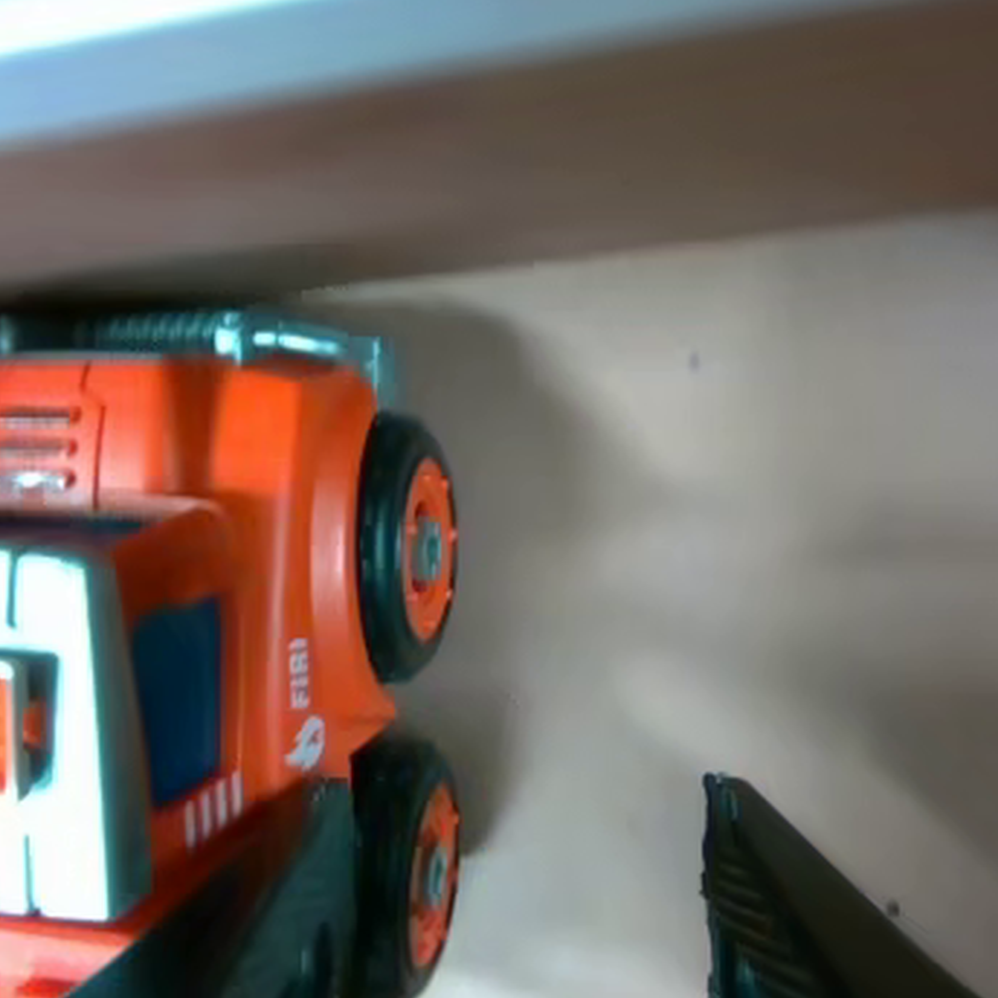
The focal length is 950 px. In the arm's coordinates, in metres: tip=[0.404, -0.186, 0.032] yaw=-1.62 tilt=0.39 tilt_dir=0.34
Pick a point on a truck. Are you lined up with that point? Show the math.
Truck: at (47, 778)
Where the gripper would land: (572, 701)
Offset right in the image ≈ -0.036 m
Offset up in the image ≈ 0.011 m, after correcting for the viewing angle (in raw pixels, the point is below the landing spot)
Image right, in the arm's axes = (cos(yaw), sin(yaw)) = (cos(-1.62), sin(-1.62)) = (-0.049, -0.999)
Image up, in the arm's axes = (-sin(yaw), cos(yaw)) = (0.999, -0.049)
Move = offset right · image right + offset up · image up = -0.036 · (-0.049, -0.999) + 0.011 · (0.999, -0.049) = (0.013, 0.035) m
New position = tip + move = (0.404, -0.186) + (0.013, 0.035) = (0.417, -0.151) m
Length of the move = √(0.013² + 0.035²) = 0.037 m
Lined up (within 0.02 m)? 0.037 ≥ 0.02, so no
